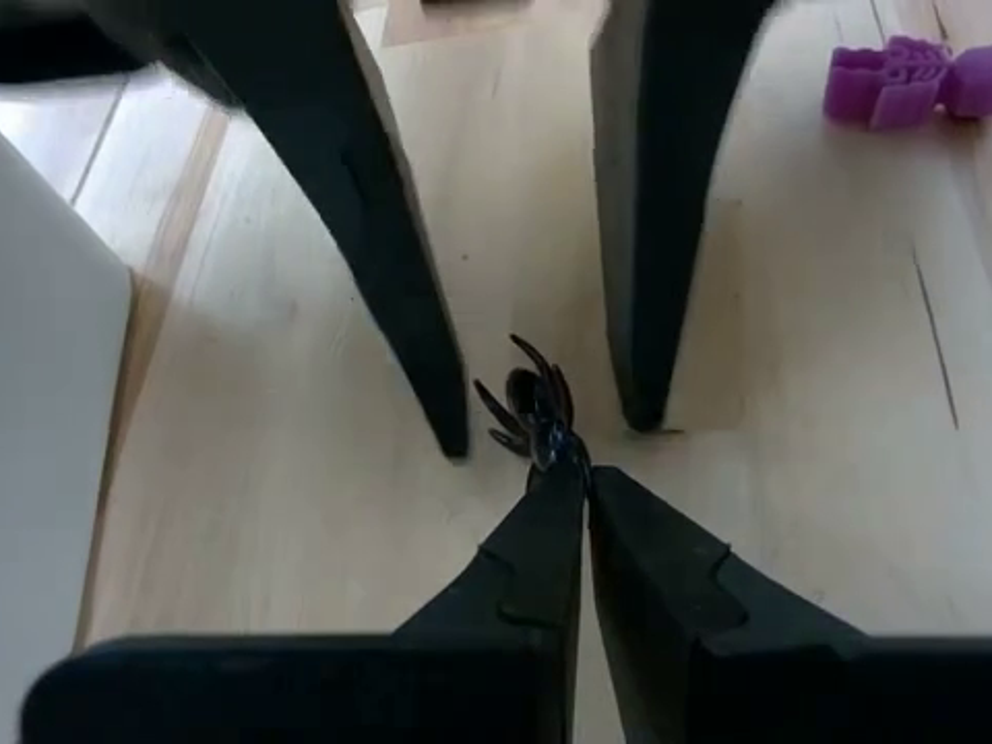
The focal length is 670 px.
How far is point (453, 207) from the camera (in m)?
0.16
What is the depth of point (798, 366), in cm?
12.1
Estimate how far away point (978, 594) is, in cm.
9.9
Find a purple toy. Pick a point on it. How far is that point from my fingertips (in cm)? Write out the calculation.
Where the fingertips would meet: pixel (586, 495), depth ≈ 11.0 cm
Purple toy: pixel (887, 85), depth ≈ 13.4 cm
Ahead = object depth - fingertip depth = 13.4 - 11.0 = 2.4 cm
Right of the fingertips ≈ 6.3 cm
Down from the fingertips ≈ -7.8 cm
Total distance = √(ahead² + right² + down²) = √(2.4² + 6.3² + (-7.8)²) = 10.3 cm
